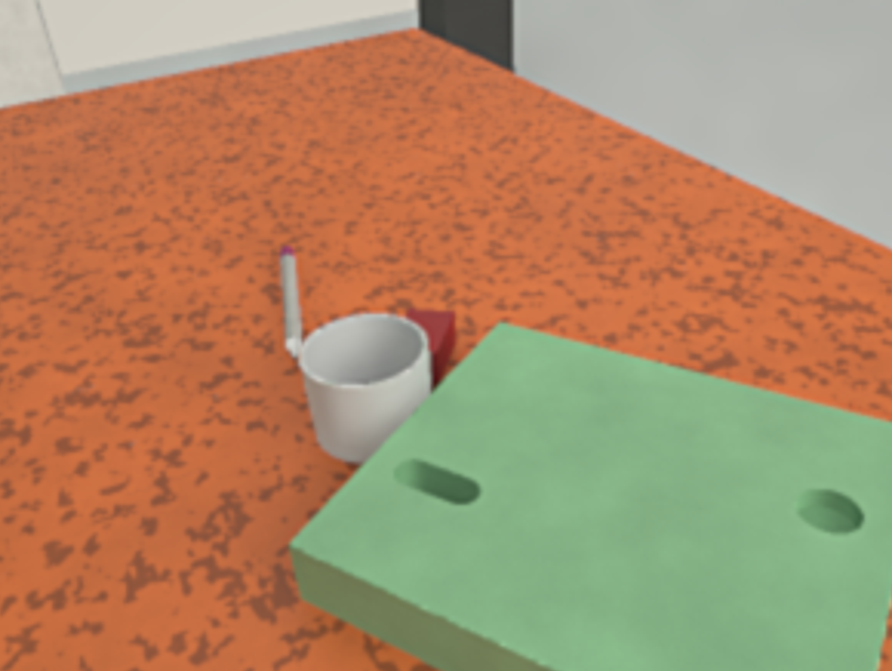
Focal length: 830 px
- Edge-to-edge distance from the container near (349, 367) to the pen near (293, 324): 38 millimetres
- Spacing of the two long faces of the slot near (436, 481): 15 millimetres
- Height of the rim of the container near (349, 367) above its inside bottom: 39 millimetres
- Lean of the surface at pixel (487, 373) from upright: 90°
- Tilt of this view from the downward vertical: 57°
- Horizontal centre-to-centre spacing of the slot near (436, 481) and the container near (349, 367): 81 millimetres
